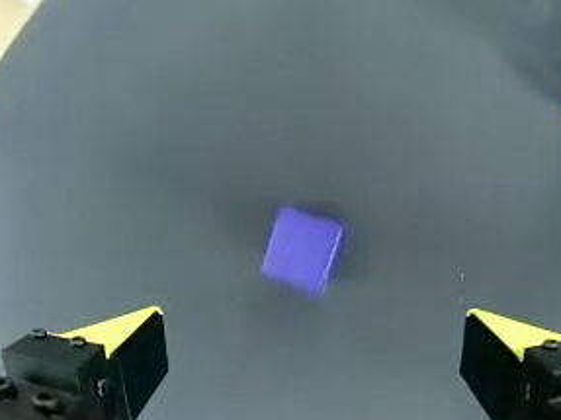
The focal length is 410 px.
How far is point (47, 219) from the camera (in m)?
0.236
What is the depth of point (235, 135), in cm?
22.0
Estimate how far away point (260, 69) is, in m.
0.221
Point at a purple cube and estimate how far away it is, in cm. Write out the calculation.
Location: (303, 243)
Endpoints: (290, 285), (312, 216)
Span in the image = sqrt((312 - 290)^2 + (285 - 216)^2) = 72 px
Real span: about 3.3 cm
Depth = focal length * real span / span in the image = 410 * 3.3 / 72 = 18.8 cm
